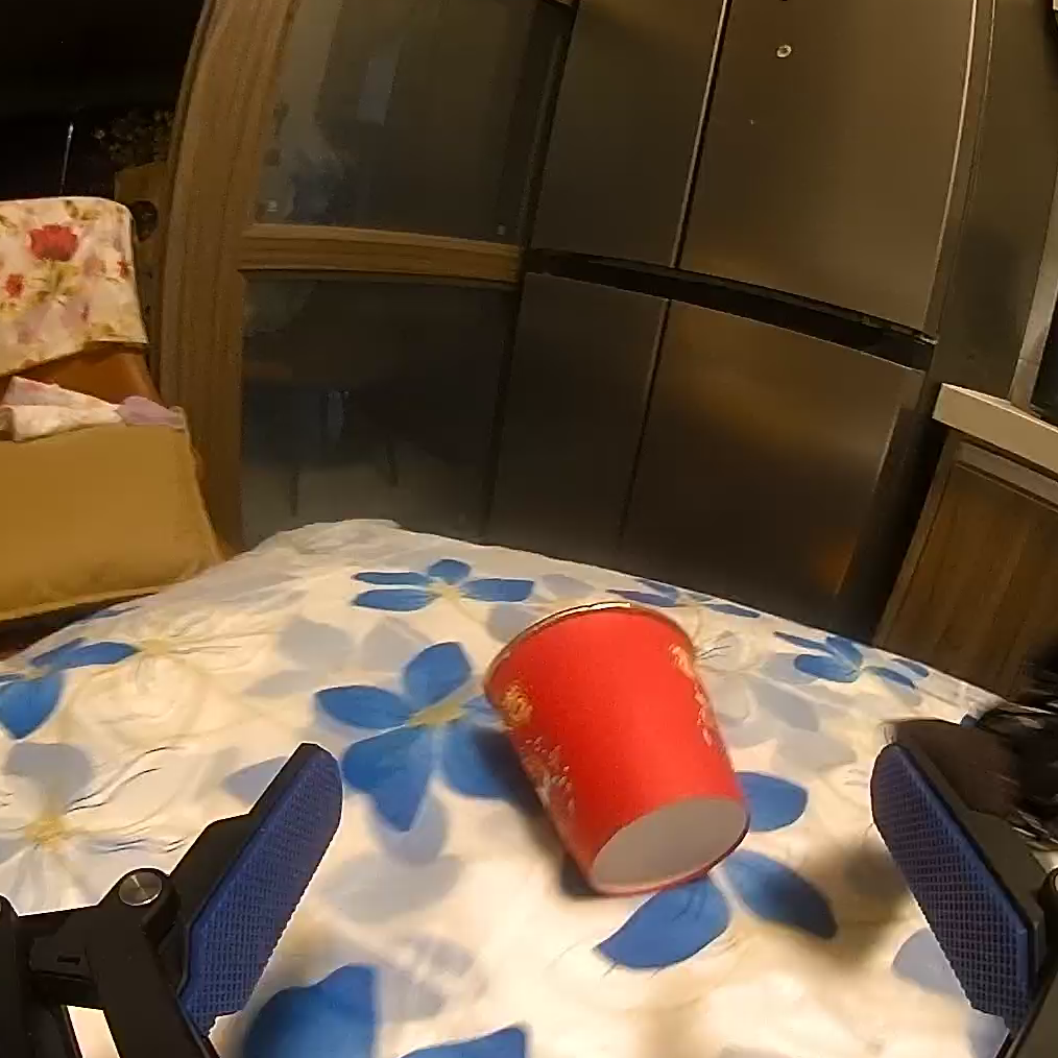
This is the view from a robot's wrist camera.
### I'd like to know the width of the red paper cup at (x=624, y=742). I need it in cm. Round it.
6 cm

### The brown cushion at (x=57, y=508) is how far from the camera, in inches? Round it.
19 in

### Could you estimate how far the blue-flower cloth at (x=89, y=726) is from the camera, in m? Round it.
0.18 m

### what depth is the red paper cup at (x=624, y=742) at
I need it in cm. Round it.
18 cm

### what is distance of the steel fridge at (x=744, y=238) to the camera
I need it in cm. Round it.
73 cm

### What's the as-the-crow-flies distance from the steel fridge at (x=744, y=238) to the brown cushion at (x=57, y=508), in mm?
871 mm

